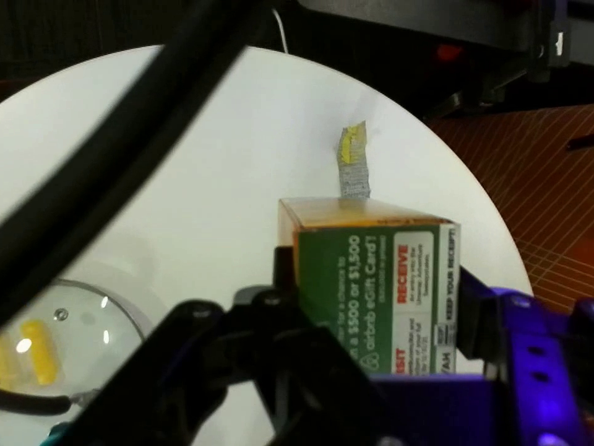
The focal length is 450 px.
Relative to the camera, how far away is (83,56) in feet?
3.535

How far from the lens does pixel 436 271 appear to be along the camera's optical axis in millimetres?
138

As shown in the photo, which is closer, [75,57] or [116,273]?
[116,273]

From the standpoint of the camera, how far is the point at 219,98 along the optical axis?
390 mm

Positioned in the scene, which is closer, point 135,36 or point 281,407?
point 281,407

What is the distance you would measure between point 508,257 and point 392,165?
13.4 cm

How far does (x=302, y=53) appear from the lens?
1141 millimetres

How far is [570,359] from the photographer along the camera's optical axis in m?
0.118

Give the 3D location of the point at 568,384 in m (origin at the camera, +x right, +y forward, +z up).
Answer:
(0.052, 0.090, -0.031)

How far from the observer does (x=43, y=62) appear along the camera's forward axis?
41.88 inches

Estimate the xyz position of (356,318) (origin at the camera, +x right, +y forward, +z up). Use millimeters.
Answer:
(18, 137, -29)

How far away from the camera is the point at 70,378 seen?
15.00 inches

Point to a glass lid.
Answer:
(91,329)

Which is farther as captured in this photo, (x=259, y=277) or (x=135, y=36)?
(x=135, y=36)

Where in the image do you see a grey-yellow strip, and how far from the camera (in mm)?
(354, 163), 402 mm

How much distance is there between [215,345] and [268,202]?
0.953ft

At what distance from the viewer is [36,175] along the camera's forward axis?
377 mm

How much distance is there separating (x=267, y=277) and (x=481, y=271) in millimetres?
191
